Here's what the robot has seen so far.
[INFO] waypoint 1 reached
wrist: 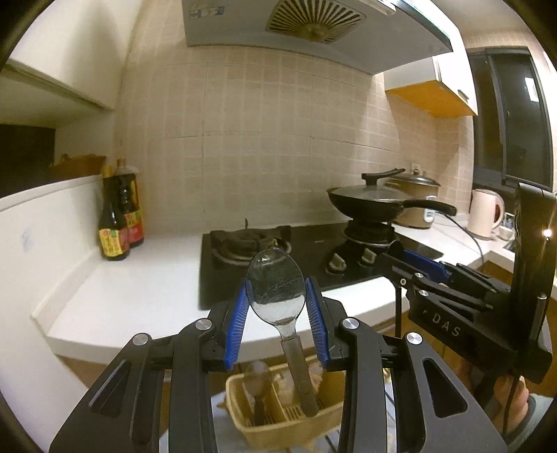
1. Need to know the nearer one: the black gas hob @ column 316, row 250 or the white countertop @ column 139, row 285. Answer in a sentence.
Between the black gas hob @ column 316, row 250 and the white countertop @ column 139, row 285, the one closer to the camera is the white countertop.
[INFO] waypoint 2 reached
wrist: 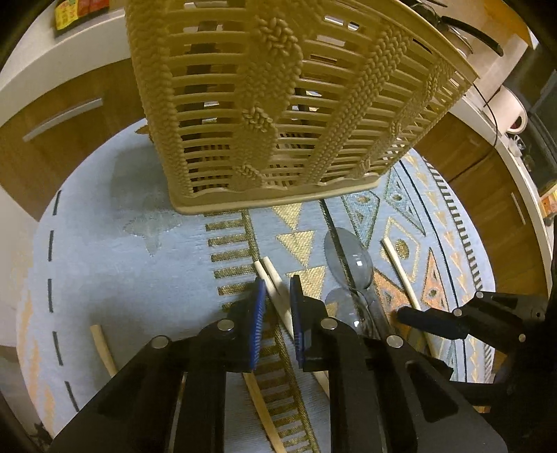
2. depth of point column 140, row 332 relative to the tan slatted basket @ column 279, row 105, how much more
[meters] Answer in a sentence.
Seen from the camera, point column 140, row 332 lies further off than the tan slatted basket @ column 279, row 105 by about 0.03 m.
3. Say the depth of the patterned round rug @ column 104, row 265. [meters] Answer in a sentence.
The patterned round rug @ column 104, row 265 is at a depth of 0.11 m.
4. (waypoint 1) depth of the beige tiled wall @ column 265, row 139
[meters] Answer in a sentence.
The distance from the camera to the beige tiled wall @ column 265, row 139 is 0.76 m.
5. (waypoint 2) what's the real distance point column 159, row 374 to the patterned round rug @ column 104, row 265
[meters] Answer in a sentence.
The patterned round rug @ column 104, row 265 lies at a distance from point column 159, row 374 of about 0.10 m.
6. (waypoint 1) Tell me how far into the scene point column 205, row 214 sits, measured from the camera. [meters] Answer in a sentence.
Looking through the camera, point column 205, row 214 is about 0.77 m away.
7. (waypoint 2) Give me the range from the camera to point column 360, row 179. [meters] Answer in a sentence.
Point column 360, row 179 lies at roughly 0.16 m from the camera.
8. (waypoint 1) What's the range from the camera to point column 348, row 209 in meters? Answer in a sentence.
In camera coordinates, point column 348, row 209 has a depth of 0.64 m.
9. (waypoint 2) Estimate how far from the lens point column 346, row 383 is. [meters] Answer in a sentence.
Seen from the camera, point column 346, row 383 lies at a depth of 0.05 m.
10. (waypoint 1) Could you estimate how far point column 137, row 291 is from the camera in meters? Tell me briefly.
The scene depth at point column 137, row 291 is 0.37 m.
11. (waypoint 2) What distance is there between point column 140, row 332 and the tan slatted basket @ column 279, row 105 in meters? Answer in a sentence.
The straight-line distance between point column 140, row 332 and the tan slatted basket @ column 279, row 105 is 0.14 m.
